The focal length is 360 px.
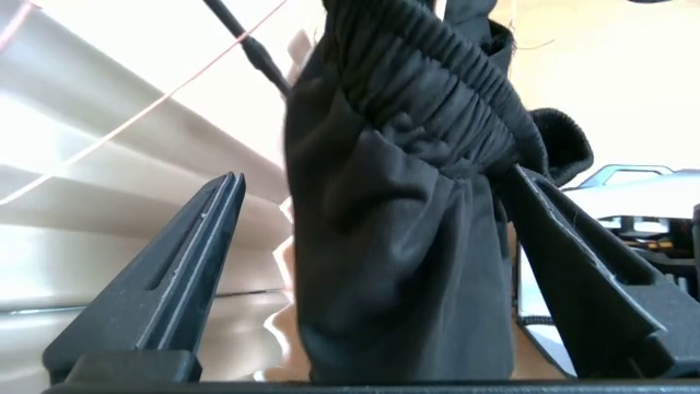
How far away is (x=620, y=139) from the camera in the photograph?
1121mm

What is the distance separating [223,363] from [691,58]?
5.527 ft

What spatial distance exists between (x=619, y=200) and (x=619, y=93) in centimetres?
52.2

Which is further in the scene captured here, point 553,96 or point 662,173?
point 553,96

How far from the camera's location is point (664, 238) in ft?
2.816

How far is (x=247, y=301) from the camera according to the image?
3.533ft

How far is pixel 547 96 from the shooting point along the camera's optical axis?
4.029ft

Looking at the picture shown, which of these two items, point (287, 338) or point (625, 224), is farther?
point (287, 338)

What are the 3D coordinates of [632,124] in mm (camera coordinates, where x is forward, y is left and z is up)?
(1120, -920, 238)

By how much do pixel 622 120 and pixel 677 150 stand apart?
0.169 meters

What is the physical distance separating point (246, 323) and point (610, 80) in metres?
1.422

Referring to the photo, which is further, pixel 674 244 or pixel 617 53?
pixel 617 53

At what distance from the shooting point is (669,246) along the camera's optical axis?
85.8 cm

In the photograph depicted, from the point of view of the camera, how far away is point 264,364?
1.143 meters

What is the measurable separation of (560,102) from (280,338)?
1.281 m

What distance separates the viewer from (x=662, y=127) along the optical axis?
109.0 centimetres

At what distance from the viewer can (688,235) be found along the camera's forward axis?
32.42 inches

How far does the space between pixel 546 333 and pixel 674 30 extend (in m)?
1.091

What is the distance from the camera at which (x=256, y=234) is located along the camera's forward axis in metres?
1.150

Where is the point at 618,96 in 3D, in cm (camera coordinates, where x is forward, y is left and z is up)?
(115.2, -89.9, 33.4)

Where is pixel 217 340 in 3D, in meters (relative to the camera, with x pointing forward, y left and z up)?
(0.932, 0.340, -0.377)
